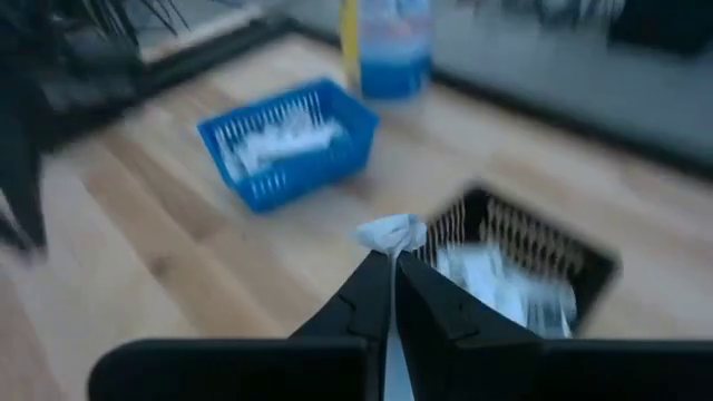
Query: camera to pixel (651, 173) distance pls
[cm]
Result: 34.1 centimetres or so.
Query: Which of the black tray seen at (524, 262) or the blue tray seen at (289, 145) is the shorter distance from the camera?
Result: Closer: the black tray
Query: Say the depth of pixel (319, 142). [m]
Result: Approximately 0.372 metres.
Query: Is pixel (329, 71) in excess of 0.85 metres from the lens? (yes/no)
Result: No.
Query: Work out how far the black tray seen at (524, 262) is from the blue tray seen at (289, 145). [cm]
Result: 23.6 centimetres or so.
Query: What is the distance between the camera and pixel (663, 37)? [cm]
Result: Roughly 230.8 centimetres.
